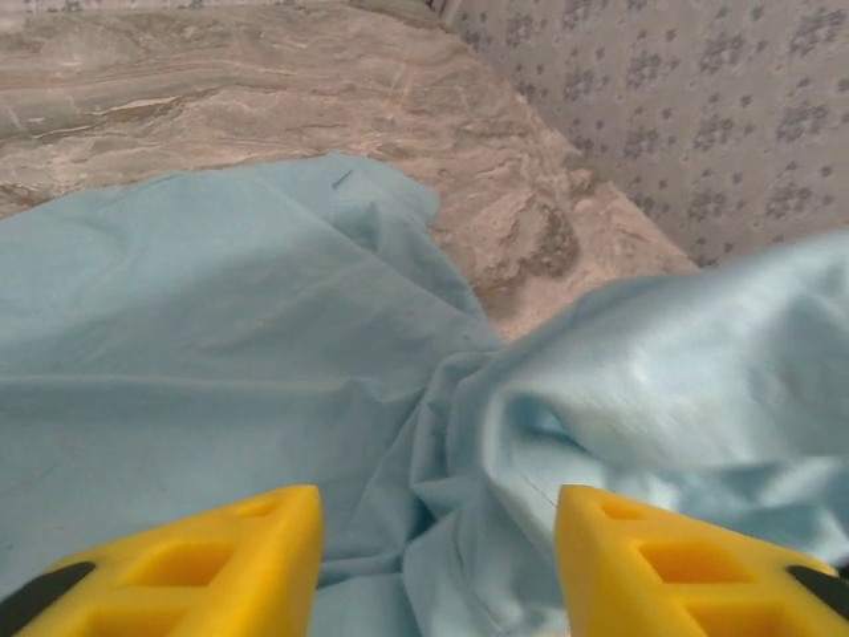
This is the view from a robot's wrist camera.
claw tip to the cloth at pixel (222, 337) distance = 0.267 metres
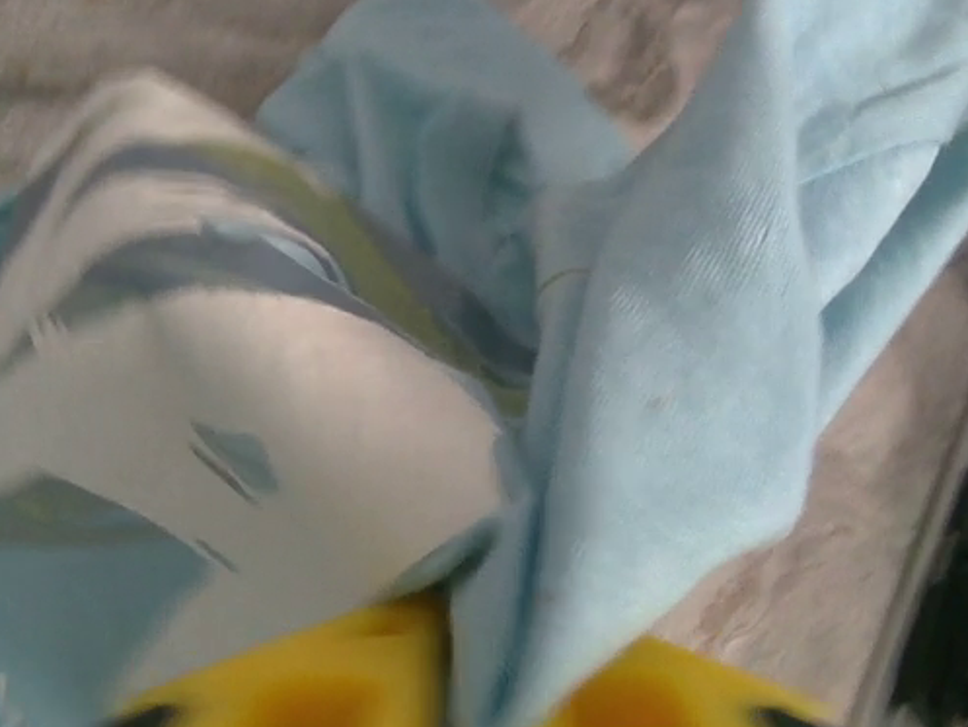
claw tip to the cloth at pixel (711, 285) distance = 0.050 metres
